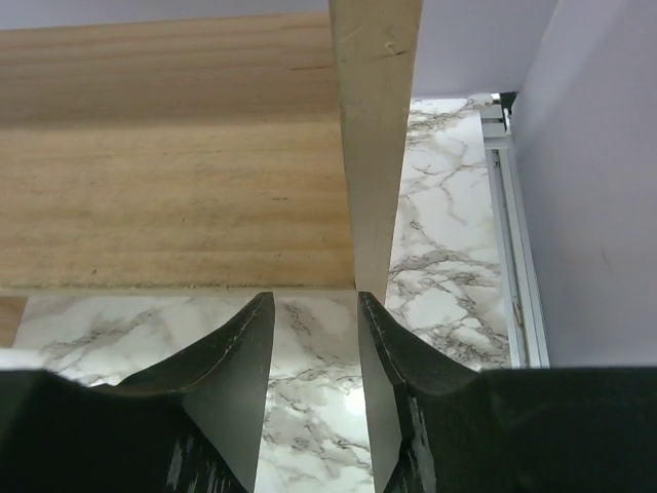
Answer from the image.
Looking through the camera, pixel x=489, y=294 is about 402 mm away.
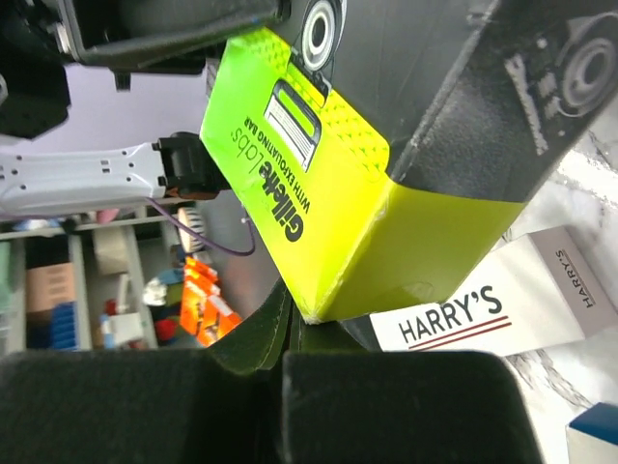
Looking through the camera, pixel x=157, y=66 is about 162 mm away.
